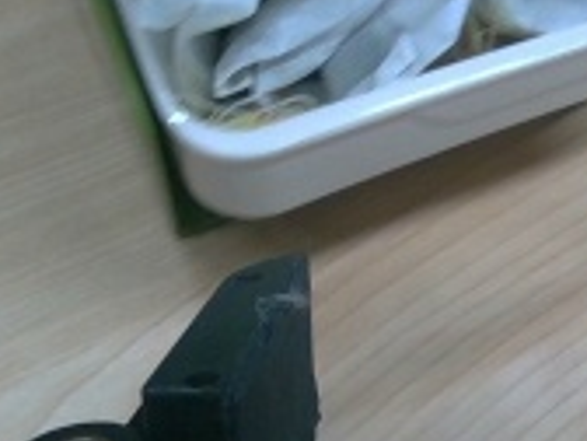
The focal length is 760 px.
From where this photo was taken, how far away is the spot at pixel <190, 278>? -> It's 0.199 m away.
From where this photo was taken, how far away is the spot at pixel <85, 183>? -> It's 0.220 m away.
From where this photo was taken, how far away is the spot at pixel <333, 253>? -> It's 0.202 m away.
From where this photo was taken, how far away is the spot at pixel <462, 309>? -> It's 0.188 m away.
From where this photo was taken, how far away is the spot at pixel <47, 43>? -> It's 0.255 m away.
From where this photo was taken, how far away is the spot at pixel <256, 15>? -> It's 0.175 m away.
